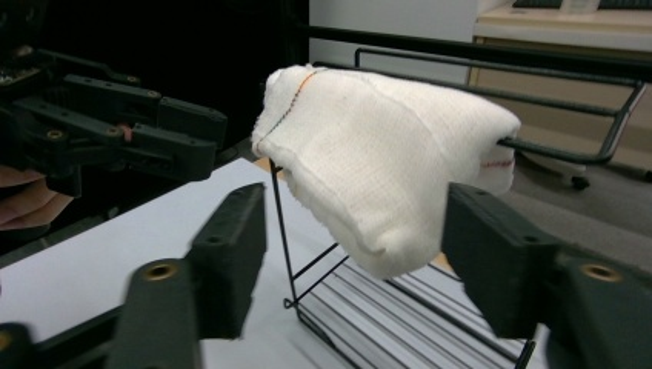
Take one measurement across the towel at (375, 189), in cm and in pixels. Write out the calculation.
Actual size ≈ 8.7 cm
Edge pixels: (361, 265), (397, 78)
Apparent size = √((397 - 361)² + (265 - 78)²) = 190 px
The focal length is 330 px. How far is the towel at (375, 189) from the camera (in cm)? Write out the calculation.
Depth = focal length × actual size / apparent size = 330 × 8.7 / 190 = 15.1 cm
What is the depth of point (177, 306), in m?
0.056
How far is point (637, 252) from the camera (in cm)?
118.7
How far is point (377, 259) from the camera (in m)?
0.134
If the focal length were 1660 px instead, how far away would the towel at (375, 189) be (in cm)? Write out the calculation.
Depth = focal length × actual size / apparent size = 1660 × 8.7 / 190 = 76.0 cm
